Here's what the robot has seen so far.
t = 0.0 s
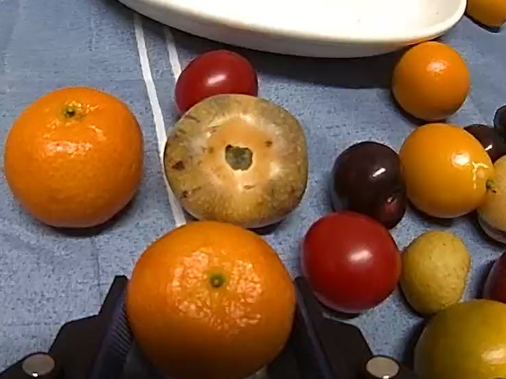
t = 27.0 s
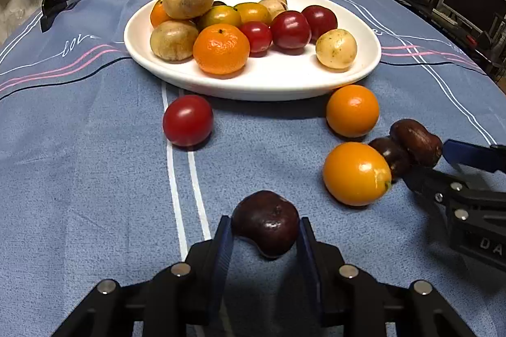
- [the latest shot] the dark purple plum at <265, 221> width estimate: 3.1 cm.
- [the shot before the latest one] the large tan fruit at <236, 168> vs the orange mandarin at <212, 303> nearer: The orange mandarin.
